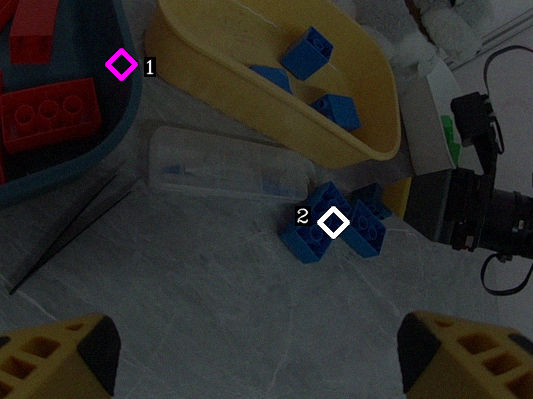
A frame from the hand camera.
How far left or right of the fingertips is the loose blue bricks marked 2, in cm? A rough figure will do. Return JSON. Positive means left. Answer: {"left_cm": -6}
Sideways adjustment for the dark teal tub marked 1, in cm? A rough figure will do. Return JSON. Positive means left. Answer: {"left_cm": 8}
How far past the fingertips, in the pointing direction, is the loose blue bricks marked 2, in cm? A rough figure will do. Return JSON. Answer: {"estimate_cm": 16}
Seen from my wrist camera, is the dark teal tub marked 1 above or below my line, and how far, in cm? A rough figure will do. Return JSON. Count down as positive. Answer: {"down_cm": -6}
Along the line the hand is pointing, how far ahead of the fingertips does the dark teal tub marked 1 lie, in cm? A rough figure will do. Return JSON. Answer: {"estimate_cm": 11}
